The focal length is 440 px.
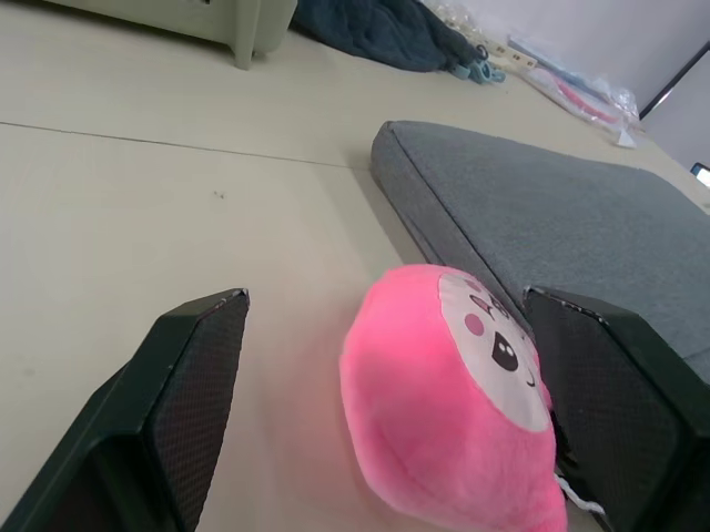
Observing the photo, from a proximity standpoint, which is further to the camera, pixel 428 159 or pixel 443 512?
pixel 428 159

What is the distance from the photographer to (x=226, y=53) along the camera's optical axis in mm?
331

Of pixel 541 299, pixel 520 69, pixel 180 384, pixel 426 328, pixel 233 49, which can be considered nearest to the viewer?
pixel 180 384

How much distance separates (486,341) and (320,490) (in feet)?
0.225

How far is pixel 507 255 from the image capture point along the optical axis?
22.0cm

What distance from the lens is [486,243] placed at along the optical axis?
0.222 meters

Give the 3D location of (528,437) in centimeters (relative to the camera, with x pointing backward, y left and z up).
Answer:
(-11.9, -4.9, -4.7)

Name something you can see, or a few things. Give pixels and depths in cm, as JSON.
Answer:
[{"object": "toy", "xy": [444, 388], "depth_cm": 11.7}]

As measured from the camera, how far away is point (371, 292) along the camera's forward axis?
0.156 metres

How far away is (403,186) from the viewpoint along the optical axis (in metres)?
0.259

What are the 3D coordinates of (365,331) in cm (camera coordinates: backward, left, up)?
(-14.0, -0.4, -2.1)

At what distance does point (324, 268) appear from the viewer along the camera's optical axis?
0.716 ft

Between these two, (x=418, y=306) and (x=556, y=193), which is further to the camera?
(x=556, y=193)

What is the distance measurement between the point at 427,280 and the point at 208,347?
87mm

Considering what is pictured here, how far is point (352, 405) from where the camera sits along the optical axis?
0.430 feet

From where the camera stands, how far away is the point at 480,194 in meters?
0.254

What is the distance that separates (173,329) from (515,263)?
182 millimetres

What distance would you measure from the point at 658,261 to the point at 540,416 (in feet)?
0.675
